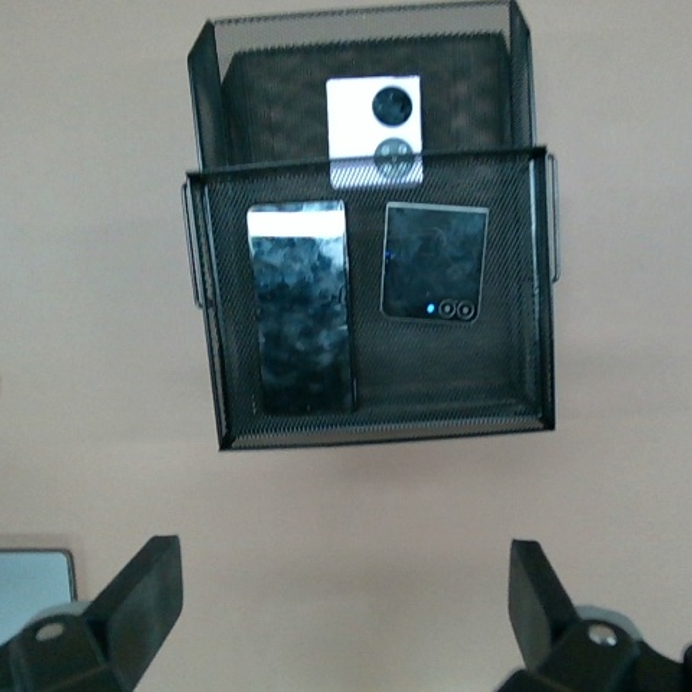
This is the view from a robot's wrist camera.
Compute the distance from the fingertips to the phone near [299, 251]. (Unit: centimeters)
28.4 cm.

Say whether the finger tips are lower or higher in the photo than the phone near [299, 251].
Lower.

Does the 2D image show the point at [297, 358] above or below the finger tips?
Above.

